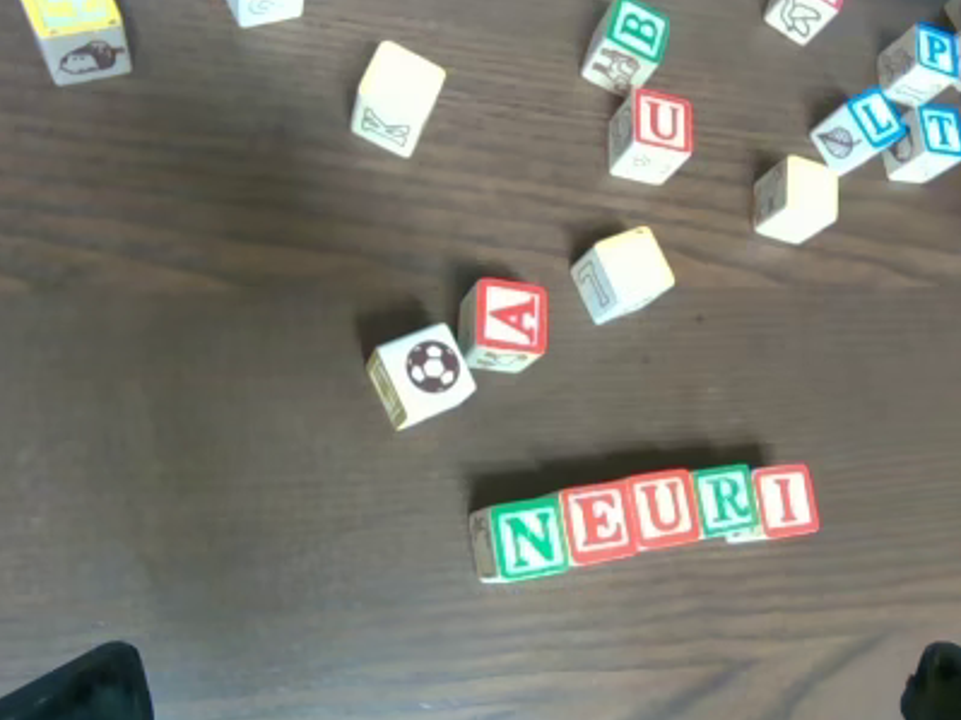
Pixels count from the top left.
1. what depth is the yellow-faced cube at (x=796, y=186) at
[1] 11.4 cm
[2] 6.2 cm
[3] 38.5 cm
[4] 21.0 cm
3
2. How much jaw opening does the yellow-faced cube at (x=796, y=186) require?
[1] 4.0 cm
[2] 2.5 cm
1
